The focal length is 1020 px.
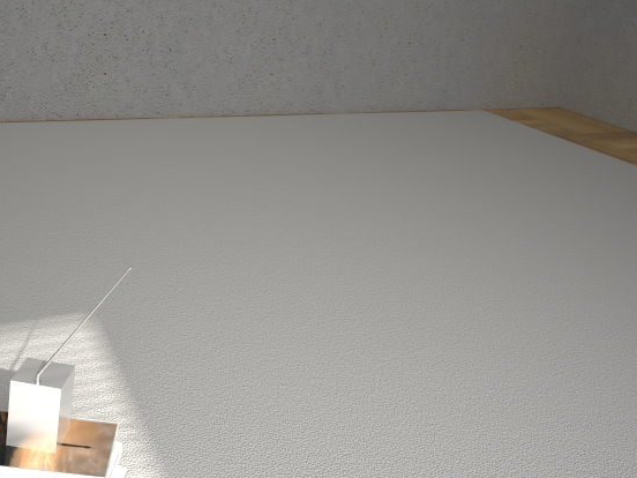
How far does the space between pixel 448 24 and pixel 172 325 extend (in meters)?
3.32

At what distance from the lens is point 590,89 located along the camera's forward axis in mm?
6078

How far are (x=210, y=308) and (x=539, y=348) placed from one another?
90cm

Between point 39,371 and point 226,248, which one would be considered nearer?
point 39,371

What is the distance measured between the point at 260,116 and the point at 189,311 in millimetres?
2307

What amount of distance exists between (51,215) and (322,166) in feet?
4.40

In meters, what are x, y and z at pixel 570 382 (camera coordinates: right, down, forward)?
(0.64, 0.36, 2.63)

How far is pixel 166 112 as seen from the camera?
179 inches

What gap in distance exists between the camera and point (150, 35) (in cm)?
434

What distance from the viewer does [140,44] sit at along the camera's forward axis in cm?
433

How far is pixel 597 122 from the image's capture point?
5.96m

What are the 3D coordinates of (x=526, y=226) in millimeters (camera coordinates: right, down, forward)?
(774, -46, 3832)

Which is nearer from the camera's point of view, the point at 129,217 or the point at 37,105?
the point at 129,217

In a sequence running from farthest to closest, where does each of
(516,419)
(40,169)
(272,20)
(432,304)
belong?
1. (272,20)
2. (40,169)
3. (432,304)
4. (516,419)

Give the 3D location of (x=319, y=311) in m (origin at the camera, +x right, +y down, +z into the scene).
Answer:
(0.00, 0.20, 2.80)

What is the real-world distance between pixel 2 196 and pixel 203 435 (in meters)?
1.48

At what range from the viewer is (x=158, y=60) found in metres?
4.41

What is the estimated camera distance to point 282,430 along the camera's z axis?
7.17 feet

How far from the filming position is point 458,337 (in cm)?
278

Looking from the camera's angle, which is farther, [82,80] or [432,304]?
[82,80]

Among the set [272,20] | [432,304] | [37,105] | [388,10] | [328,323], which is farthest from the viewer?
[388,10]

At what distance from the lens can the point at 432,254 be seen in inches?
133

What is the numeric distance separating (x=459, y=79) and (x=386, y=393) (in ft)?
11.5
